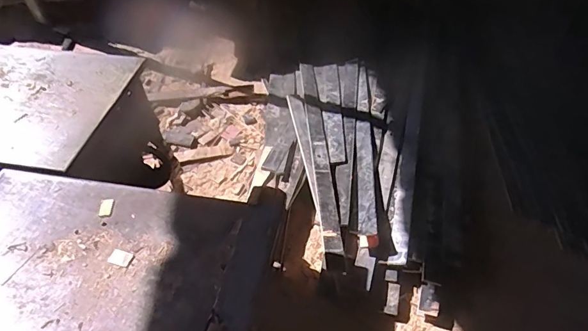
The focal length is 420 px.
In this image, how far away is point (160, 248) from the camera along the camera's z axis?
2.455 ft

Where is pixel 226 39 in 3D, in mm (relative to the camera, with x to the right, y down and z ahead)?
(-387, -733, 2469)

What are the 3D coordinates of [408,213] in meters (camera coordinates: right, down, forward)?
(0.419, 0.175, 1.494)

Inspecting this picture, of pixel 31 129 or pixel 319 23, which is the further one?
pixel 319 23

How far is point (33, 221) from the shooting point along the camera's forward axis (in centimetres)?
80.7

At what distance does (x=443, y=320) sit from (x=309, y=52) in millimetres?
1739

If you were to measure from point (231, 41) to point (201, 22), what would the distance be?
202mm

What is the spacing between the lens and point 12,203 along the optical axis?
2.749 feet

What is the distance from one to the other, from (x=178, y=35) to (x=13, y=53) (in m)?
1.38

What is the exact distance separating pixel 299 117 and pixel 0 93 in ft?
3.61

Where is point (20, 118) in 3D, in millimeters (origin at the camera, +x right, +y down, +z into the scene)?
(-639, -110, 1015)

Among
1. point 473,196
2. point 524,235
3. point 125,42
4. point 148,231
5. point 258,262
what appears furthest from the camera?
point 125,42

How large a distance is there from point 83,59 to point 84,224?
22.94 inches

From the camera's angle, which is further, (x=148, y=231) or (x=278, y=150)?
(x=278, y=150)

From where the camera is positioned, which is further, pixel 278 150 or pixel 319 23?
pixel 319 23

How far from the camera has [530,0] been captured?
188.1cm

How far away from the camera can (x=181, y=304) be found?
2.244ft

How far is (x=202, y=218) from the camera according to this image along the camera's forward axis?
778mm

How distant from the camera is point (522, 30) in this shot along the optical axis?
75.91 inches

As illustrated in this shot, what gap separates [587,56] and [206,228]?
6.199ft

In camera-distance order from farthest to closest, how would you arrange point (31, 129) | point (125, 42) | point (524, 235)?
1. point (125, 42)
2. point (524, 235)
3. point (31, 129)

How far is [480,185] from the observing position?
1.80 metres

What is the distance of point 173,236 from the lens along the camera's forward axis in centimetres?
76.3
